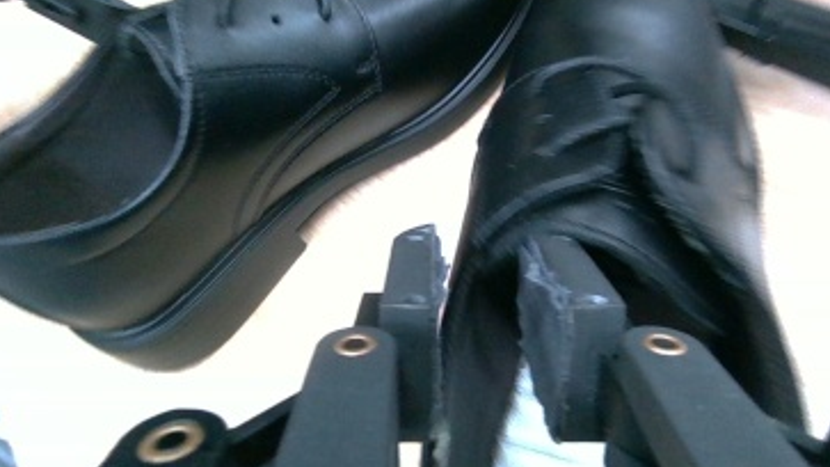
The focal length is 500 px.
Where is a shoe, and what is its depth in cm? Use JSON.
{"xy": [268, 85], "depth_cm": 16.8}
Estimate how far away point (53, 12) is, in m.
0.198
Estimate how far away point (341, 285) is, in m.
0.221
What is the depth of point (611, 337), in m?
0.075
